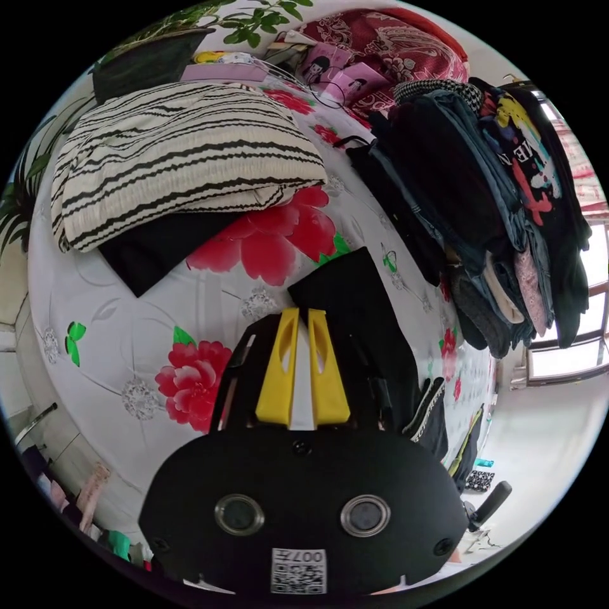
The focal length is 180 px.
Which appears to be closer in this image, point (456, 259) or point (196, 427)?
point (196, 427)

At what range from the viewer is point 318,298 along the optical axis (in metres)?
0.167

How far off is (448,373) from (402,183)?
39.6cm

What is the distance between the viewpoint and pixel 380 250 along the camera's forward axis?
0.225 meters

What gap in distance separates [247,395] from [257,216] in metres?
0.144

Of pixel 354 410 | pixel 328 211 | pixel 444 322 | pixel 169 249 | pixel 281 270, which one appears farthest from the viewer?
pixel 444 322

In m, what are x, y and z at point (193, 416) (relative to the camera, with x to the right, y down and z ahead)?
(-0.081, 0.077, 0.099)

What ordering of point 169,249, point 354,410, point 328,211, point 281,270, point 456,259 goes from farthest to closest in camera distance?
point 456,259 > point 328,211 > point 281,270 > point 169,249 > point 354,410

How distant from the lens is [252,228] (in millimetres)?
142

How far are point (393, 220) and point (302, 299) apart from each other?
8.77 inches

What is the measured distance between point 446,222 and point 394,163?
121 millimetres

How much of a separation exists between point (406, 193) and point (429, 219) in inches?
2.23

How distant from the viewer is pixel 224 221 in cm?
12.2

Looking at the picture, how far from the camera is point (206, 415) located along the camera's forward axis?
104 millimetres

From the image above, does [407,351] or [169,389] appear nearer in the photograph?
[169,389]

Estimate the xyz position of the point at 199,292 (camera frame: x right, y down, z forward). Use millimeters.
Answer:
(-79, -12, 117)

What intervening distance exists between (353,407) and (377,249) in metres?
0.211

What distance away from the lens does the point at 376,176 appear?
22.1cm

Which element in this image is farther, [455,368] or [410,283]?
[455,368]

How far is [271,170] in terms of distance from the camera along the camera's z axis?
0.309 feet

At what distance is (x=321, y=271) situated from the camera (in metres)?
0.169

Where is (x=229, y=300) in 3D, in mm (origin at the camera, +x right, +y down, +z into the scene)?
(-58, -7, 127)

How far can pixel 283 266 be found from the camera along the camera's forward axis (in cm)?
15.2
